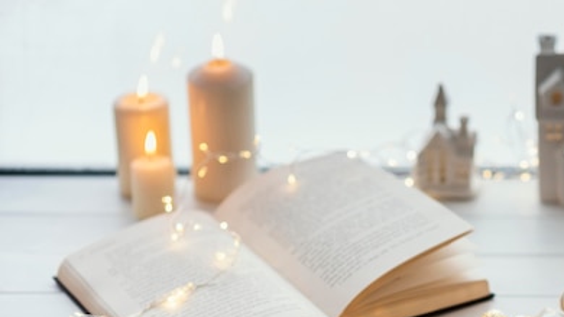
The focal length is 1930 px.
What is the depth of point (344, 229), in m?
1.798
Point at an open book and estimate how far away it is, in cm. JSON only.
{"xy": [274, 271], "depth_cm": 176.6}
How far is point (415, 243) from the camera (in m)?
1.752
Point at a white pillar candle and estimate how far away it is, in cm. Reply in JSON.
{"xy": [221, 126], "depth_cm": 202.5}
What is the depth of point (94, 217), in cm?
201.9
